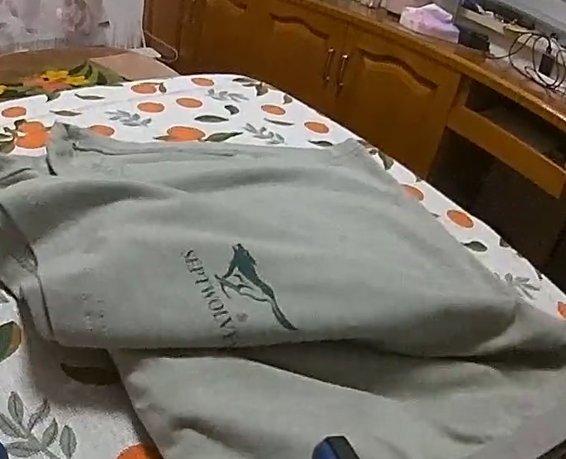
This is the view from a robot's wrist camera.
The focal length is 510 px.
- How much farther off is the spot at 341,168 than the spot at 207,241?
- The difference in camera distance, the spot at 341,168 minus the spot at 207,241, is 15.3 centimetres.
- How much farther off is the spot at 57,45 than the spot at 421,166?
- The difference in camera distance, the spot at 57,45 minus the spot at 421,166, is 51.7 centimetres.
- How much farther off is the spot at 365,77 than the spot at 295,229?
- The difference in camera distance, the spot at 365,77 minus the spot at 295,229, is 119.3 centimetres.
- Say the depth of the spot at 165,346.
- In this image, the depth of the spot at 165,346 is roughly 16.9 centimetres.
